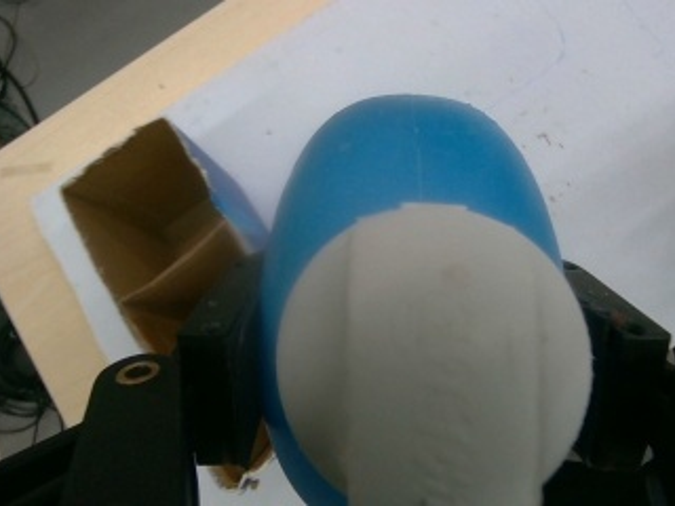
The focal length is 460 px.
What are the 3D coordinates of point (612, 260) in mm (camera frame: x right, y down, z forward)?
(276, 7, 447)

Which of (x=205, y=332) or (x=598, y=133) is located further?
(x=598, y=133)

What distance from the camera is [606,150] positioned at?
460mm

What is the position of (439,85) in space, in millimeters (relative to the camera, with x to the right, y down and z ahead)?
(110, -181, 487)

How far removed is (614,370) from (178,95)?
0.55m

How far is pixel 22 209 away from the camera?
0.54 m

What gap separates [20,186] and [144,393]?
593mm

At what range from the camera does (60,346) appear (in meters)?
0.51

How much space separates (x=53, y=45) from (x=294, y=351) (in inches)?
60.26

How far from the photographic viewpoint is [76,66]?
124.0 cm

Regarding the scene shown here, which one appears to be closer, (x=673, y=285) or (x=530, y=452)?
(x=530, y=452)

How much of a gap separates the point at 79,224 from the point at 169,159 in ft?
0.29

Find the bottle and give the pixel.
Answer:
(414, 190)

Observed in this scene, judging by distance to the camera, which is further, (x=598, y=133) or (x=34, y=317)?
(x=34, y=317)

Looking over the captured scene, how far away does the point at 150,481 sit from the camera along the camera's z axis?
0.167 ft

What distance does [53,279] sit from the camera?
52.0 cm

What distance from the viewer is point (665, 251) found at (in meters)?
0.44

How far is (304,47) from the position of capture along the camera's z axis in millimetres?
510
